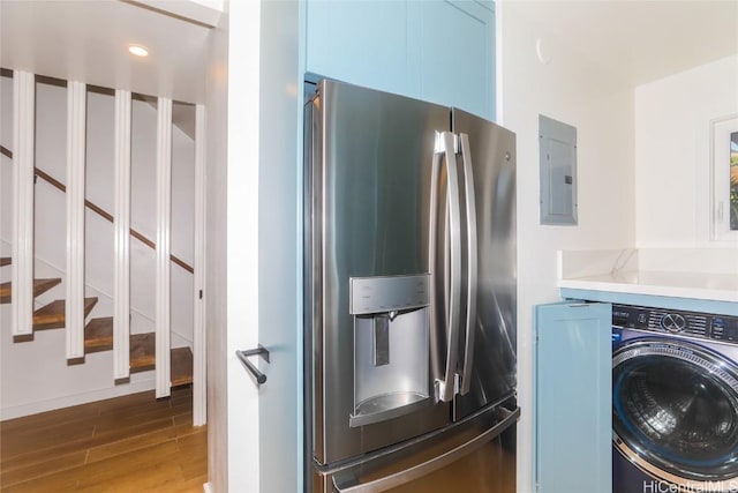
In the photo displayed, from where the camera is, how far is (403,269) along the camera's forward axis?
914mm

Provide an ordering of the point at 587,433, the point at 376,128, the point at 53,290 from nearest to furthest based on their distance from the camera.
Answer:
1. the point at 376,128
2. the point at 587,433
3. the point at 53,290

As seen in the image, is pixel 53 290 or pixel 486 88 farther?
pixel 53 290

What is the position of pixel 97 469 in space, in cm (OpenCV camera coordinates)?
(-163, 134, 194)

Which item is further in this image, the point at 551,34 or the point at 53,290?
the point at 53,290

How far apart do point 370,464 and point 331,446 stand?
13 centimetres

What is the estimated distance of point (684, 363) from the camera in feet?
4.53

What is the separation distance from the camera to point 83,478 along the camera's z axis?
186cm

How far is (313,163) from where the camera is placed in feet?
2.82

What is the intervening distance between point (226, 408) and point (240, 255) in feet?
2.00

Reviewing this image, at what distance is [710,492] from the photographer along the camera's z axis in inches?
51.5

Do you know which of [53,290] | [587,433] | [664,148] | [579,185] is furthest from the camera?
[53,290]

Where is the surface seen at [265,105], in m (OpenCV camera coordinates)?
(-0.40, -0.54, 1.24)

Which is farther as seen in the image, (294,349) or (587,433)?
(587,433)

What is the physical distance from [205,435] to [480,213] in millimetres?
2464

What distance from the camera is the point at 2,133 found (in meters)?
2.66

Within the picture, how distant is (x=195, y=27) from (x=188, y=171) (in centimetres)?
225

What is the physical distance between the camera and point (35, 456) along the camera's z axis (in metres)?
2.07

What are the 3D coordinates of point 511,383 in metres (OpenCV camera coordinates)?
(0.55, 0.53, 1.26)

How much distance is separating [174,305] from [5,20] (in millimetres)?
2564

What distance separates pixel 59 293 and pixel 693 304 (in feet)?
14.3

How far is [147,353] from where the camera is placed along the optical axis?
2.65 meters

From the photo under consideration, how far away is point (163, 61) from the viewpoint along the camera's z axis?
194 centimetres
